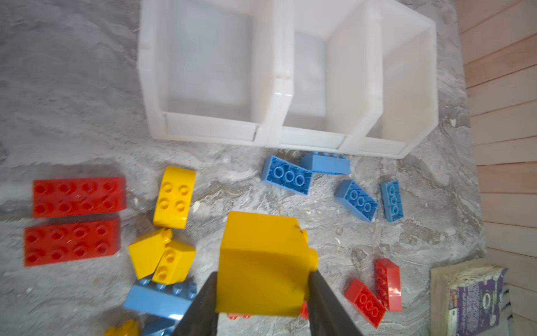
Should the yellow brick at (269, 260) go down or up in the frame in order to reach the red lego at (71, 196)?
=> up
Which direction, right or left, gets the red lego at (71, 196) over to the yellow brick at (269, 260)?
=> right
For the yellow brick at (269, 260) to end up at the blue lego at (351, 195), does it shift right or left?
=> right
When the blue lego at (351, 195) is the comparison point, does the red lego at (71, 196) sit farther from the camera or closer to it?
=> closer
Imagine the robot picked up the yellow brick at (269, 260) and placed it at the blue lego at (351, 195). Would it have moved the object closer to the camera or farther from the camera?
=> farther
